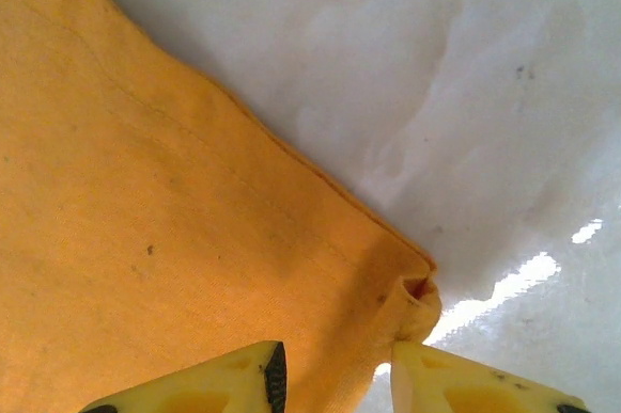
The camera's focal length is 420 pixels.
From the hand's current position, the orange cloth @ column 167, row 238 is to the left.
